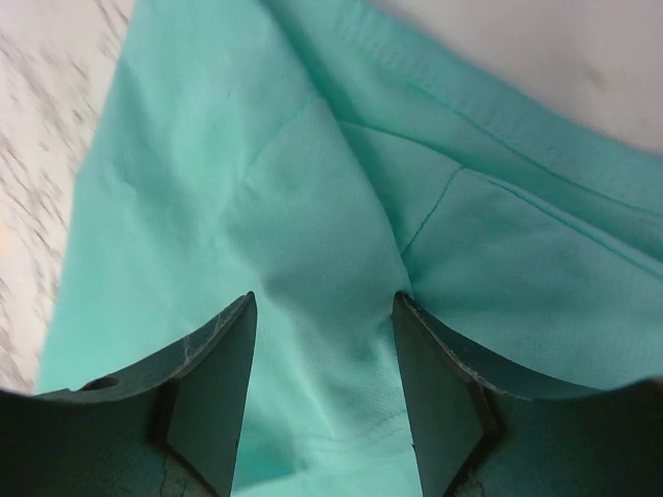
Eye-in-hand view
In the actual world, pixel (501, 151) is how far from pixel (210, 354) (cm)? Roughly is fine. Just about 10 cm.
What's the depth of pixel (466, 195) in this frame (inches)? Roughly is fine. About 5 in.
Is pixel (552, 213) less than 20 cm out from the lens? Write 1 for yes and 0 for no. 1
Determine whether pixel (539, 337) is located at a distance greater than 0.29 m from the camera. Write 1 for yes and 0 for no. 0
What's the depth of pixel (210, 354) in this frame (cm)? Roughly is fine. Depth: 9 cm.
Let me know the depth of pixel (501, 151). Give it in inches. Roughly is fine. Its depth is about 5 in.
